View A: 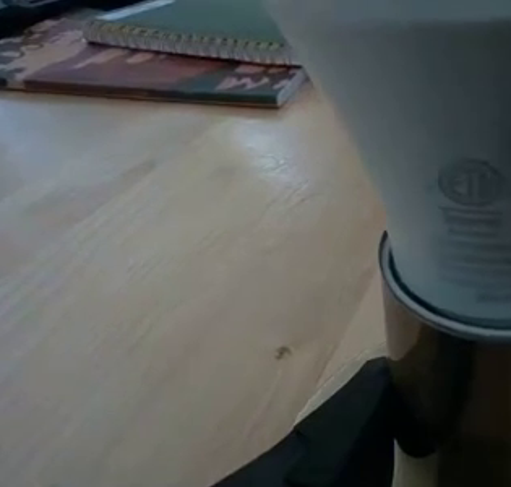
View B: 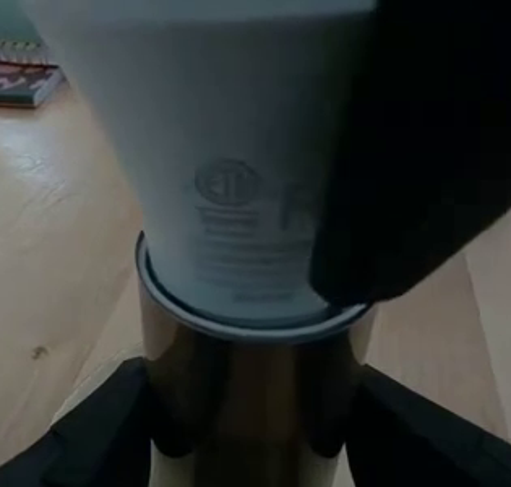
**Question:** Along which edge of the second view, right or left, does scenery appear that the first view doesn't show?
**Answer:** right

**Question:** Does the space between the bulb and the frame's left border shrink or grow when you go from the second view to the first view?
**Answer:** grow

